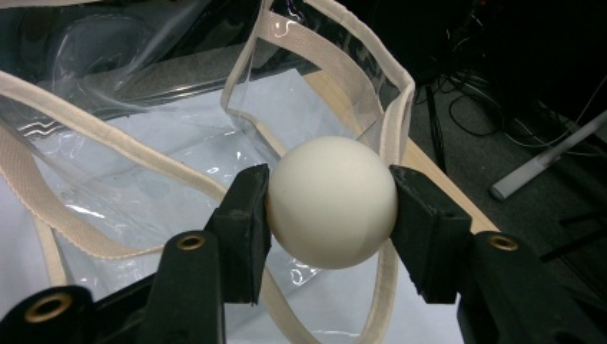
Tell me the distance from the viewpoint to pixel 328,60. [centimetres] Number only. 28.0
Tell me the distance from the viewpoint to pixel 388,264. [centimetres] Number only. 15.7
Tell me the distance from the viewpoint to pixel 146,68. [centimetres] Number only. 25.6
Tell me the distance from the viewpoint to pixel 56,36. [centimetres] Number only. 18.9
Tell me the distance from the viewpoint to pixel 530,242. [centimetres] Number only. 115.6
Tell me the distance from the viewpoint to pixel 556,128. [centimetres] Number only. 149.4
